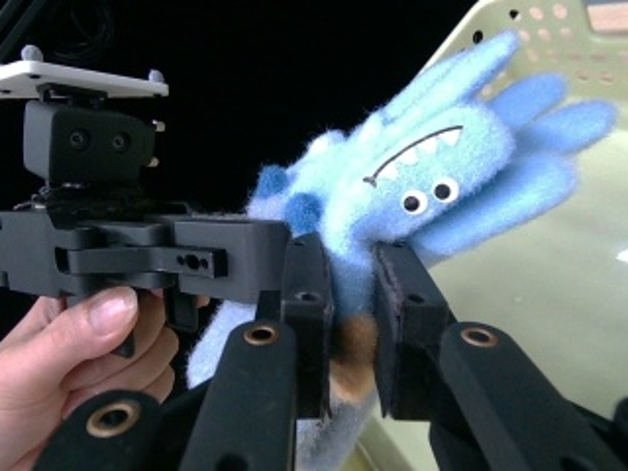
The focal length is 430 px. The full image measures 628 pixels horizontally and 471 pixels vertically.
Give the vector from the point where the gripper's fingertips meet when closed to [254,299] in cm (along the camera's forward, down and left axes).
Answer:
(1.2, 1.2, 2.3)

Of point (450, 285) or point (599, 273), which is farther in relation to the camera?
point (450, 285)

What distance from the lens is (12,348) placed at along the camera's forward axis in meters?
0.156

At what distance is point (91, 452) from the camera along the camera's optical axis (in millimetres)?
46

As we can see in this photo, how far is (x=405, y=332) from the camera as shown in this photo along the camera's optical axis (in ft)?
0.231

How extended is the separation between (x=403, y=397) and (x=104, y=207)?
149 millimetres

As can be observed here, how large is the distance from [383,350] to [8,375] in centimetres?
14.7

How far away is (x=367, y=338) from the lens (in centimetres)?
8.8

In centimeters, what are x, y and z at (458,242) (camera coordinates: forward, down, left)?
(9.2, 0.1, -3.1)

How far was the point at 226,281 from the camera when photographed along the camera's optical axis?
0.130m

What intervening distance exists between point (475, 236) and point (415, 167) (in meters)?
0.019

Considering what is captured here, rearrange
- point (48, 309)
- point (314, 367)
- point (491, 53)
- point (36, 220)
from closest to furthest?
point (314, 367) < point (491, 53) < point (36, 220) < point (48, 309)

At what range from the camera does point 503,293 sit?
252mm

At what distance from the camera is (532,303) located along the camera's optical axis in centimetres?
23.7

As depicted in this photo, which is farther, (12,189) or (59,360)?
(12,189)

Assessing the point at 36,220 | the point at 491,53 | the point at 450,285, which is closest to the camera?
the point at 491,53

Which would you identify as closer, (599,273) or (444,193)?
(444,193)

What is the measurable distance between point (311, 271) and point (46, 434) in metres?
0.153

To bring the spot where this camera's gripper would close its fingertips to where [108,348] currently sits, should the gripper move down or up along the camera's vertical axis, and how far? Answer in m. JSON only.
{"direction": "down", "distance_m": 0.034}

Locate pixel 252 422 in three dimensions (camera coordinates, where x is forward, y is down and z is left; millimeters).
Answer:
(45, 20, 7)

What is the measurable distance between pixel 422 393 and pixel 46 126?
16.4 cm

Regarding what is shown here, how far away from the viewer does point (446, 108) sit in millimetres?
93

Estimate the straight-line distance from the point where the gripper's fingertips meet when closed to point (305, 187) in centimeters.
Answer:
2.4

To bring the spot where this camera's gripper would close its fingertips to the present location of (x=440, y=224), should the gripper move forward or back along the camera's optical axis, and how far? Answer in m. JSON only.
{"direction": "back", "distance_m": 0.019}

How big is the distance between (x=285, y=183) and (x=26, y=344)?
0.370 ft

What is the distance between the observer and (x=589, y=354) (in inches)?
8.10

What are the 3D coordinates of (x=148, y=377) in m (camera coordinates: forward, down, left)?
(0.186, 0.063, 0.073)
